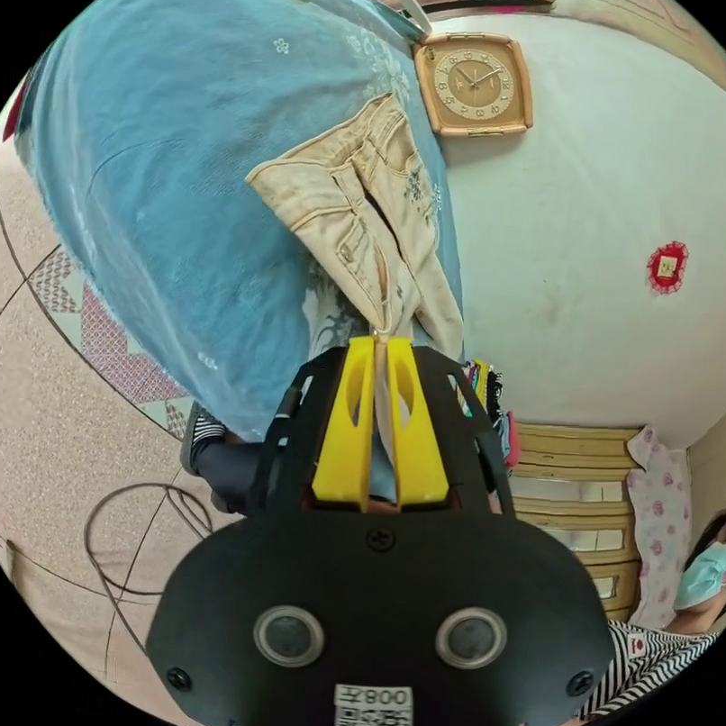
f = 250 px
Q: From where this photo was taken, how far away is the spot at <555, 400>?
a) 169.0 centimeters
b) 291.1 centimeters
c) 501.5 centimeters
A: a) 169.0 centimeters
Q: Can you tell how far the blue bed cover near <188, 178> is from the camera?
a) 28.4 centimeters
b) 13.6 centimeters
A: b) 13.6 centimeters
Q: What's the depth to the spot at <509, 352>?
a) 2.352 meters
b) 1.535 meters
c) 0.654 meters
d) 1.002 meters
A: b) 1.535 meters
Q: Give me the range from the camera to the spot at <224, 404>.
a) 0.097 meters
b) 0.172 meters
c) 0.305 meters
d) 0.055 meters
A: c) 0.305 meters
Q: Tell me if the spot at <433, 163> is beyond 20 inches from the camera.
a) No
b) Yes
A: b) Yes
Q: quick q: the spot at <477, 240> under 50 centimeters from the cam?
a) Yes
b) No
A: b) No
